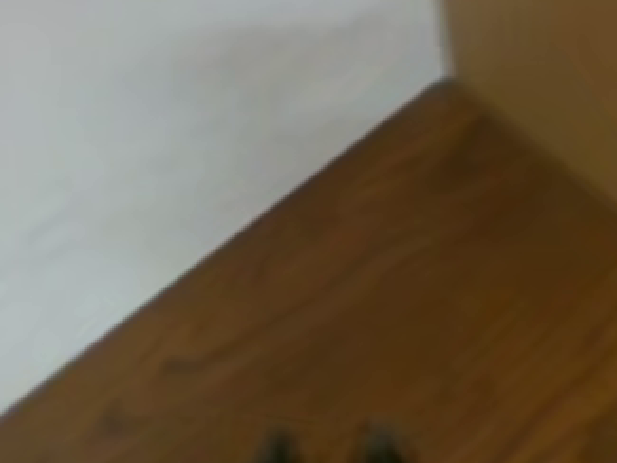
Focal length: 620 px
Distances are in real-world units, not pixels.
1. Calculate the distance from the point at (x=88, y=262) to the point at (x=481, y=19).
around 38.8 cm
2. In three-dimensional space, how far apart are the point at (x=226, y=57) and the point at (x=160, y=319)?
around 25.8 cm
3. Using depth, how far is the point at (x=105, y=107) from the point at (x=37, y=14)?
around 7.9 cm
4. Would the point at (x=160, y=319) be farther from the viewpoint than the point at (x=37, y=14)? Write 1 for yes and 0 for no.
1
5. Which lies at the greater depth: the point at (x=88, y=262) or the point at (x=105, y=107)?
the point at (x=88, y=262)
6. Camera distance of the point at (x=595, y=348)?
around 46.9 cm
